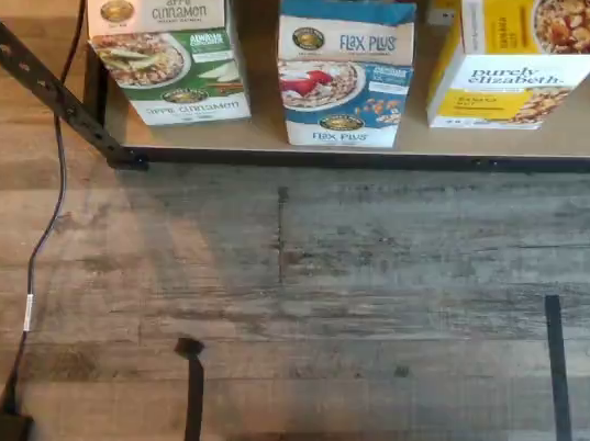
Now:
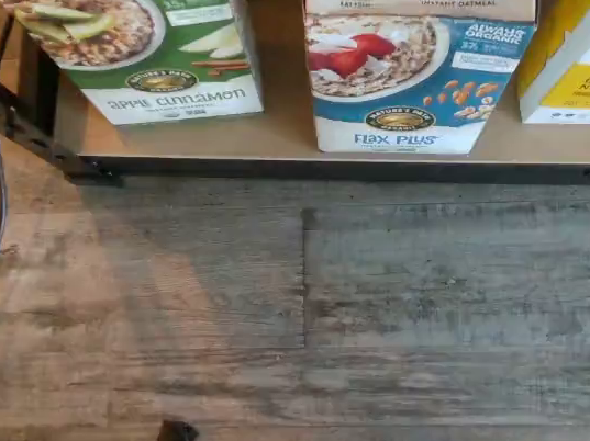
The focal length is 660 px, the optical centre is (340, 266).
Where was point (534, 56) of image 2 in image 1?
[433, 82]
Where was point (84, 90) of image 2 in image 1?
[132, 101]
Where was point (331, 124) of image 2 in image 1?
[297, 125]
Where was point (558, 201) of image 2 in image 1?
[460, 183]
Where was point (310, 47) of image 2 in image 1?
[281, 77]
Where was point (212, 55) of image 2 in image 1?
[219, 80]
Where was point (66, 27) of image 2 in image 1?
[129, 62]
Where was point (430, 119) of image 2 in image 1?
[360, 122]
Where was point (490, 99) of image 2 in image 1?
[396, 110]
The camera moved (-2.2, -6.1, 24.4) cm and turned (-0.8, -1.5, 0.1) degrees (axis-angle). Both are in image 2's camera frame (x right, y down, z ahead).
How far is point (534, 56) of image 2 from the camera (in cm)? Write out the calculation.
Match in image 1: (433, 82)
Lens distortion: small
With the camera's turn undone = (433, 82) rotated by (0.8, 1.5, -0.1) degrees = (451, 71)
Shift in x = 451 - 534 = -83 px
Pixels from centre = 451 - 340 = 111 px
Depth = (focal length * move right - pixels from centre * move ahead) / shift = (660 * (-2.2) - 111 * 24.4) / (-83) = (-1452 - 2708.4) / (-83) = -4160.4 / (-83) = 50.1 cm
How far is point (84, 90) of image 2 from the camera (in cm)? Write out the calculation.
Match in image 1: (132, 101)
Lens distortion: small
With the camera's turn undone = (132, 101) rotated by (0.8, 1.5, -0.1) degrees = (150, 93)
Shift in x = 150 - 84 = 66 px
Pixels from centre = 150 - 340 = -190 px
Depth = (focal length * move right - pixels from centre * move ahead) / shift = (660 * (-2.2) - (-190) * 24.4) / 66 = (-1452 - (-4636)) / 66 = 3184 / 66 = 48.2 cm
